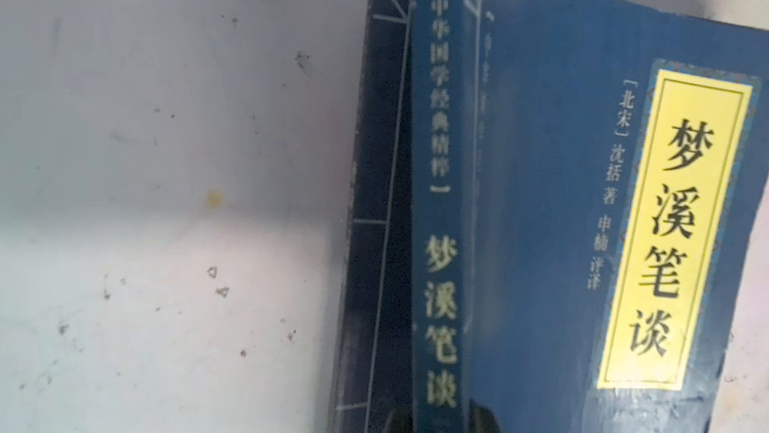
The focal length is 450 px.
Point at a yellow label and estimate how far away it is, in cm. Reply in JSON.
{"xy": [697, 106], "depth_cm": 13.2}
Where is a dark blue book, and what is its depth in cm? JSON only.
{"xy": [598, 114], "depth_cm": 12.7}
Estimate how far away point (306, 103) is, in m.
0.14
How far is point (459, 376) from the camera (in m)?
0.07
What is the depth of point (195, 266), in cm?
13.4
